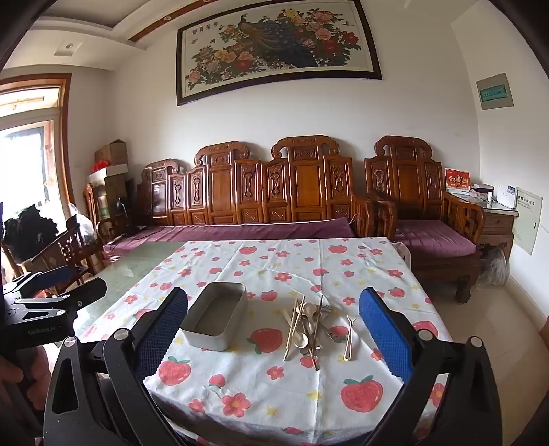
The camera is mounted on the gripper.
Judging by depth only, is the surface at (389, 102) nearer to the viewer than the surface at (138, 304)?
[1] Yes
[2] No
2

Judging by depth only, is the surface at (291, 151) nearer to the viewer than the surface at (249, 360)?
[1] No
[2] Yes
1

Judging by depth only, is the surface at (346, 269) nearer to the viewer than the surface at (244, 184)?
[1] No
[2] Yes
2

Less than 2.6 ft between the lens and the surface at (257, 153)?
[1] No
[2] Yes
1

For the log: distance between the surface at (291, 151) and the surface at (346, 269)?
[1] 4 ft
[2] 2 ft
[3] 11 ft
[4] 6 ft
1

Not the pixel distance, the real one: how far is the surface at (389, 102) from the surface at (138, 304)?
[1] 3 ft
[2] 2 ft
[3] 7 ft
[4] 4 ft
3

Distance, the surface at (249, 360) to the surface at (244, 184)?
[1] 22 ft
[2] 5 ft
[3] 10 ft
2

